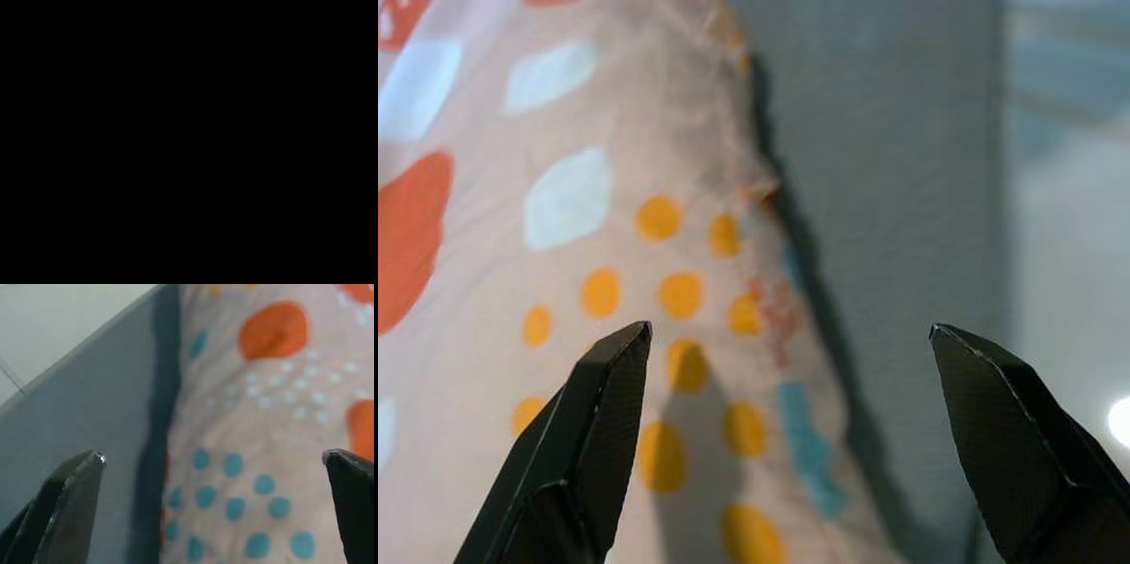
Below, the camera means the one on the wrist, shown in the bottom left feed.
how far is the grey seat located at (80, 437) from the pillow located at (306, 410) in real life
Answer in cm.
=> Close to 19.3 centimeters.
Identify the one closer to the camera: the pillow located at (306, 410) or the grey seat located at (80, 437).
=> Going with the pillow.
So how far is pixel (353, 556) from pixel (226, 429)? Answer in cm.
=> About 14.8 centimeters apart.
Compute the depth of pixel (177, 410) in camera coordinates. Answer in cm.
=> 28.7 centimeters, roughly.
Now find how far pixel (286, 412) is from pixel (177, 410). Answer in cm.
=> Roughly 8.9 centimeters in a straight line.
depth of pixel (286, 412)
Answer in cm.
=> Close to 23.1 centimeters.
Please determine how far apart pixel (7, 448) and pixel (188, 533) are. Answer in cm.
=> Close to 17.6 centimeters.
